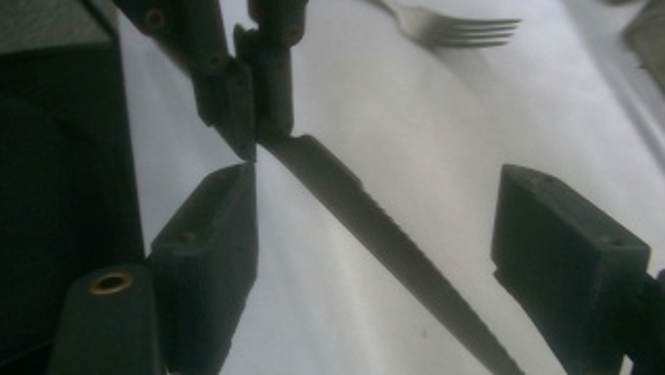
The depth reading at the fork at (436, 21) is 24.2cm.
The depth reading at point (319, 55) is 23.3cm.
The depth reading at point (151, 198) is 20.1cm.
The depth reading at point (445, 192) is 20.7cm.
